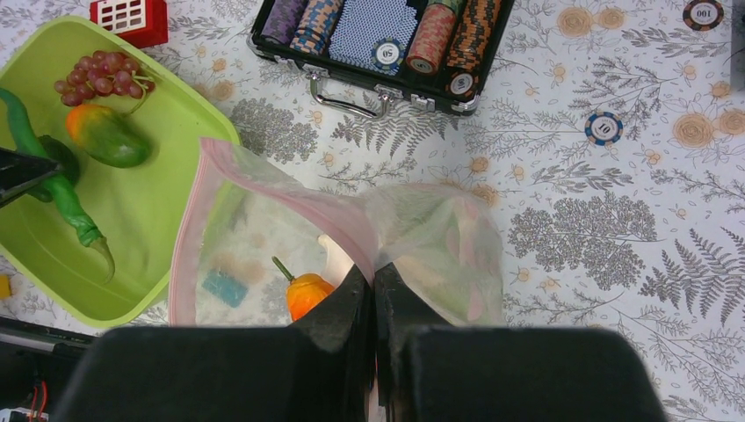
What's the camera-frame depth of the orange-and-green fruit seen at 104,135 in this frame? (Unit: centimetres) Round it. 47 centimetres.
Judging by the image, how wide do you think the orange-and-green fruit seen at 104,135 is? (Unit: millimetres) 64 millimetres.
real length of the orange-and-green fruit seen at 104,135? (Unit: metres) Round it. 0.11 metres.
